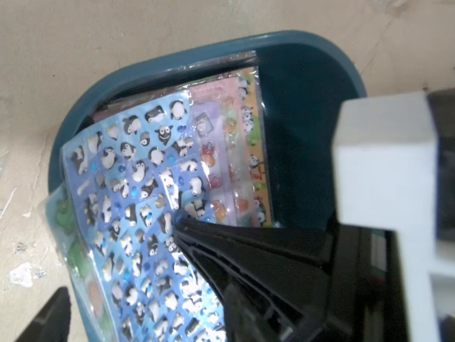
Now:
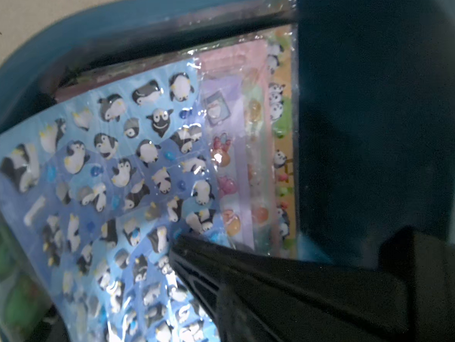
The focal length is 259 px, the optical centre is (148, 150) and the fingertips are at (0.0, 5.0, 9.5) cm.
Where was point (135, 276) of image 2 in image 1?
[149, 251]
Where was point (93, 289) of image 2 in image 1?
[120, 252]
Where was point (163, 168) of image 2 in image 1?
[167, 168]
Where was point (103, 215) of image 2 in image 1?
[127, 200]
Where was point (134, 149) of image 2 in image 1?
[147, 154]
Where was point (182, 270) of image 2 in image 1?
[183, 244]
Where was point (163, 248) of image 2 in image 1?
[169, 230]
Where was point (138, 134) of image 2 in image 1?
[149, 143]
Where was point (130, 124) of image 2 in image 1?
[144, 136]
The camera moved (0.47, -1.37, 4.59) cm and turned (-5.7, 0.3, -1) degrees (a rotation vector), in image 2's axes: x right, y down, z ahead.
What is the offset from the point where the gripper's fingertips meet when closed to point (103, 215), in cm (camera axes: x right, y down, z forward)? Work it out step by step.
Same point in image 1: (127, 200)
Lens distortion: small
Corrected for the turn = (127, 200) rotated by (5.7, -0.3, 1) degrees = (125, 173)
Shift in y = 173 − 215 = -42 px
Pixels from centre = 173 − 150 = 23 px
Depth = (focal length × move down − pixels from centre × move ahead) / shift = (259 × (-1.37) − 23 × 4.59) / (-42) = (-354.83 − 105.57) / (-42) = -460.4 / (-42) = 11.0 cm
Right of the camera ≈ -1.9 cm
Down from the camera ≈ 2.6 cm
From the fingertips = (right, down, depth) − fingertips = (-1.9, 2.6, 11.0) − (0.0, 5.0, 9.5) = (-1.9, -2.4, 1.5) cm
Between the fingers? no
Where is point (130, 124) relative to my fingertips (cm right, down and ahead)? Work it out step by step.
Same point in image 1: (144, 136)
Lens distortion: small, but non-square pixels can throw off triangulation
Depth ≈ 10.2 cm
Right of the camera = (x − centre x) × depth / focal length = (130 − 148) × 10.2 / 259 = -0.7 cm
Down from the camera = (y − centre y) × depth / focal length = (124 − 150) × 10.2 / 259 = -1.0 cm
From the fingertips = (right, down, depth) − fingertips = (-0.7, -1.0, 10.2) − (0.0, 5.0, 9.5) = (-0.7, -6.0, 0.7) cm
Between the fingers? no
